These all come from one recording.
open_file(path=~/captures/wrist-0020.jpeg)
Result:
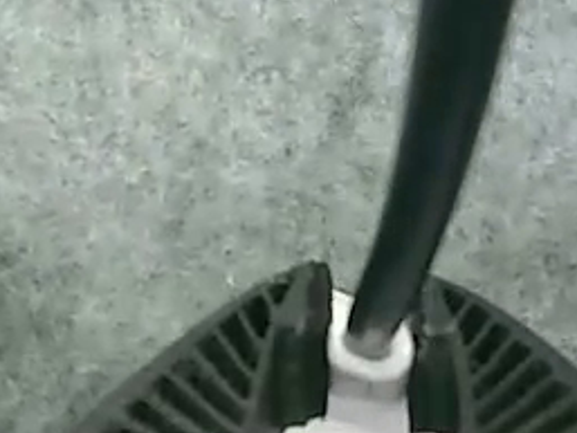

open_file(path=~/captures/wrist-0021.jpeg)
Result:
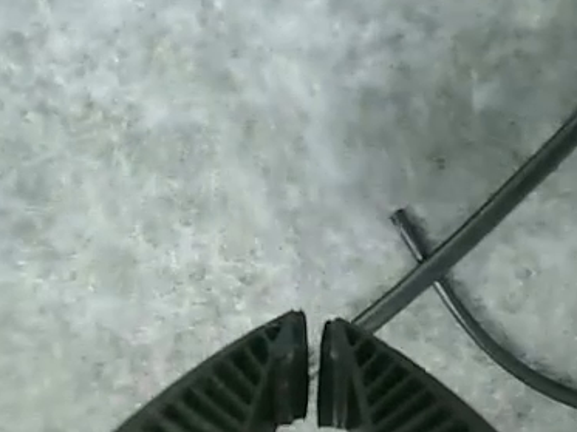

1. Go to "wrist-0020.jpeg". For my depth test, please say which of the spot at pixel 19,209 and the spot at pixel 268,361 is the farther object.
The spot at pixel 19,209.
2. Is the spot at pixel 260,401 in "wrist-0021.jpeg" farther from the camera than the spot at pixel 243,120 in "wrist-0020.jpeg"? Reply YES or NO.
NO.
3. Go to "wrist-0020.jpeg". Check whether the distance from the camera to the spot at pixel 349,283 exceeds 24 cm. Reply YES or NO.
NO.
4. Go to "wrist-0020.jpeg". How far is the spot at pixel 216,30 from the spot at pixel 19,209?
5.0 cm.
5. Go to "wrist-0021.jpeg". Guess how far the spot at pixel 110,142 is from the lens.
16.8 cm.
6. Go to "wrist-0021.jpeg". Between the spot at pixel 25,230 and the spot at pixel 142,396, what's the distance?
5.0 cm.
